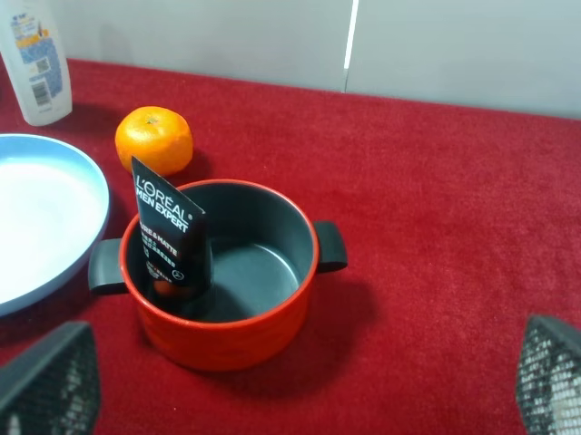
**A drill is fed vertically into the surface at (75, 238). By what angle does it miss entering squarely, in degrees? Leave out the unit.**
11

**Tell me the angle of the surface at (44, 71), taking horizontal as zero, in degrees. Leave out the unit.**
90

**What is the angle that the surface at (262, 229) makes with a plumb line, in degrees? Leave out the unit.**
3

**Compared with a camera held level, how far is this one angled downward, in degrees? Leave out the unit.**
46

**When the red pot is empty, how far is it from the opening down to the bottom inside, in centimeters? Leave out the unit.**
6.7

